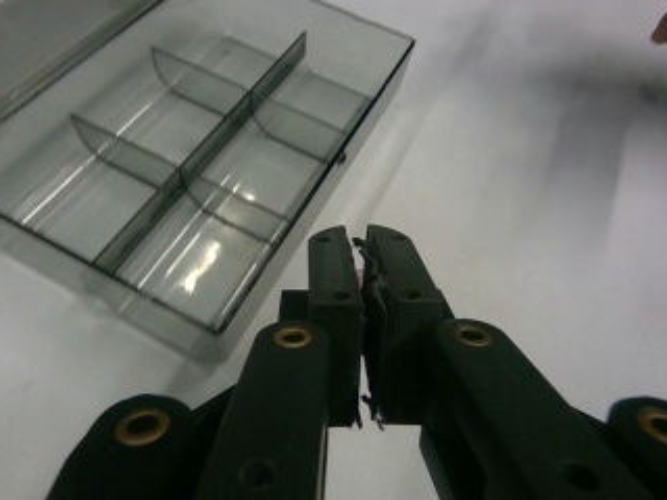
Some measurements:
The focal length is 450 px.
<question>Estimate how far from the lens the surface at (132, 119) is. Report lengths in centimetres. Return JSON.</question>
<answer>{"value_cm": 22.8}</answer>
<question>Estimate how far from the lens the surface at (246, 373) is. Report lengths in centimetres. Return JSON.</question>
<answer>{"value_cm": 6.5}</answer>
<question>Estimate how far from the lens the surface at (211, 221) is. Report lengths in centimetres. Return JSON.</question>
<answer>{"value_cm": 20.6}</answer>
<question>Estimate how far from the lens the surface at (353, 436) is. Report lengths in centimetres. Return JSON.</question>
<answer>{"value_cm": 17.1}</answer>
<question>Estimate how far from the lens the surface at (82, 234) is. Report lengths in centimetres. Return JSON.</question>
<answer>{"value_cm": 19.2}</answer>
